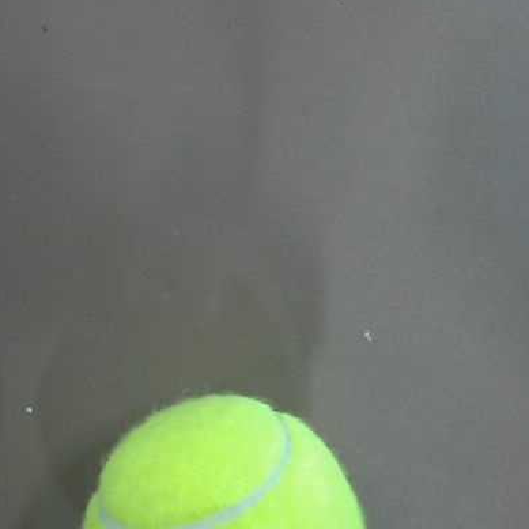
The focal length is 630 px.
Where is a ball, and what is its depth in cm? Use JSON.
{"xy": [215, 461], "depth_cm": 14.6}
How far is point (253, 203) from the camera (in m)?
0.191
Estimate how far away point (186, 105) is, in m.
0.191
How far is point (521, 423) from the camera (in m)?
0.193
